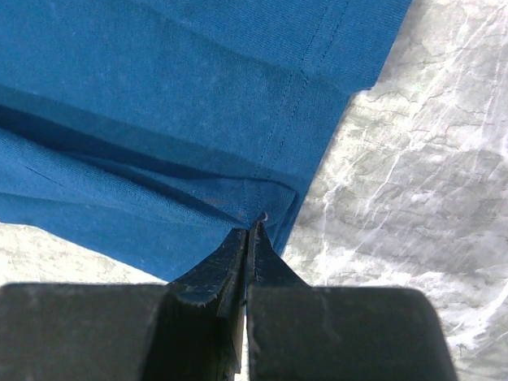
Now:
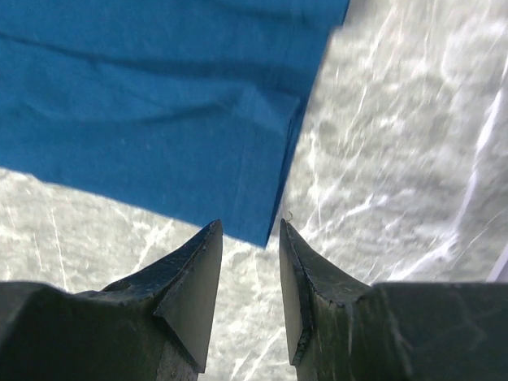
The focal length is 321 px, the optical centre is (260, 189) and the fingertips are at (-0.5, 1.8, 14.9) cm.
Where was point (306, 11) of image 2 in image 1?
[324, 71]
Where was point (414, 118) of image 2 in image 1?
[455, 196]
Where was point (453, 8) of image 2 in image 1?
out of view
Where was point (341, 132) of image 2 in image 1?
[362, 201]
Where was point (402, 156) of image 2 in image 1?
[434, 236]
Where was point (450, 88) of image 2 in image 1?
out of view
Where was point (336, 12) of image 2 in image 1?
[367, 73]
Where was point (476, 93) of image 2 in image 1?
out of view
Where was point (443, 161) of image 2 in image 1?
[484, 247]
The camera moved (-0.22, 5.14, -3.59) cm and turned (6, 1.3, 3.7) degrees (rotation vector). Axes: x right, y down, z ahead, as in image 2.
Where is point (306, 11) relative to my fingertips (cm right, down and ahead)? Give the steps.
Same point in image 1: (324, 71)
Lens distortion: small
Corrected for the turn = (324, 71) rotated by (-6, -1.3, -3.7) degrees = (308, 105)
Shift in y = 105 - 11 = 94 px
Pixels from centre = 105 - 189 = -84 px
Depth = (focal length * move down - pixels from centre * move ahead) / shift = (321 * 5.14 - (-84) * (-3.59)) / 94 = (1649.94 - 301.56) / 94 = 1348.38 / 94 = 14.3 cm
Right of the camera = (x - centre x) * depth / focal length = (306 - 260) * 14.3 / 321 = 2.0 cm
Down from the camera = (y - centre y) * depth / focal length = (11 - 189) * 14.3 / 321 = -7.9 cm
Offset = (right, down, depth) - fingertips = (2.0, -7.9, 14.3) - (-0.5, 1.8, 14.9) = (2.5, -9.7, -0.6) cm
Would closing now pinch that exact spot? no
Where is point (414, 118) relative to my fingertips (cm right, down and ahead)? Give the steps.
Same point in image 1: (455, 196)
Lens distortion: small
Corrected for the turn = (455, 196) rotated by (-6, -1.3, -3.7) degrees = (447, 217)
Shift in y = 217 - 118 = 99 px
Pixels from centre = 217 - 189 = 28 px
Depth = (focal length * move down - pixels from centre * move ahead) / shift = (321 * 5.14 - 28 * (-3.59)) / 99 = (1649.94 - (-100.52)) / 99 = 1750.46 / 99 = 17.7 cm
Right of the camera = (x - centre x) * depth / focal length = (414 - 260) * 17.7 / 321 = 8.5 cm
Down from the camera = (y - centre y) * depth / focal length = (118 - 189) * 17.7 / 321 = -3.9 cm
Offset = (right, down, depth) - fingertips = (8.5, -3.9, 17.7) - (-0.5, 1.8, 14.9) = (9.0, -5.7, 2.8) cm
Would closing now pinch that exact spot? no
